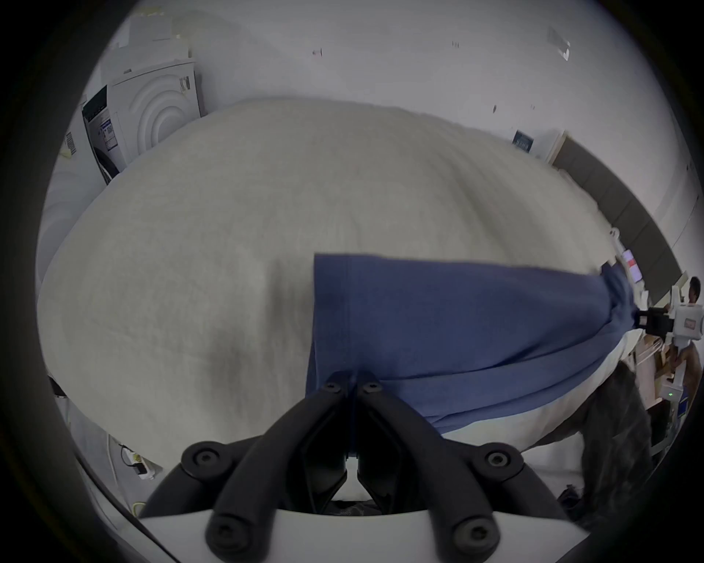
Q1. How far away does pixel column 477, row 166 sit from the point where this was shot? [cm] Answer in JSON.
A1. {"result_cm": 35.3}

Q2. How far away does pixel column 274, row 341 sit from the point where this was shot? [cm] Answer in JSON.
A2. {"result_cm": 12.6}

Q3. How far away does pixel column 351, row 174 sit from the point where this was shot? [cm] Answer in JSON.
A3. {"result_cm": 24.6}

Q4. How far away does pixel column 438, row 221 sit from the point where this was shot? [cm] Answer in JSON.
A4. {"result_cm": 21.4}

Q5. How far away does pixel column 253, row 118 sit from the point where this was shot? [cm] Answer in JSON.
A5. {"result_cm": 41.1}

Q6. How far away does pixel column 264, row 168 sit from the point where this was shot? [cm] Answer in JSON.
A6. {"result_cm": 24.1}

